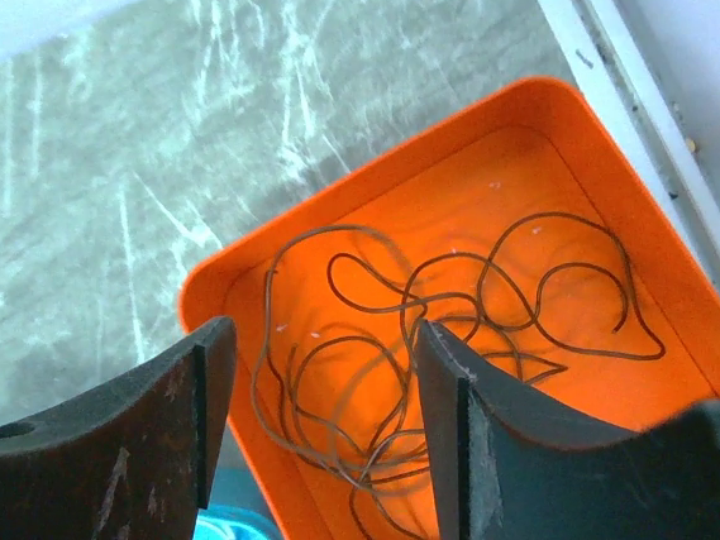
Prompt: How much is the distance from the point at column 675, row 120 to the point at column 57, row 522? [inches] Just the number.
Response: 13.0

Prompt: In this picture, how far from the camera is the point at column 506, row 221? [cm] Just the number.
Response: 26.5

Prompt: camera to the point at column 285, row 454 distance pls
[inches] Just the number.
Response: 10.1

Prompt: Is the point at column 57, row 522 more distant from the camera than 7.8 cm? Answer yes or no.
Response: no

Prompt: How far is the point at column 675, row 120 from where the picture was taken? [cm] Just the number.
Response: 29.6

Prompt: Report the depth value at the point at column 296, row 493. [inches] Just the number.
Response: 9.5

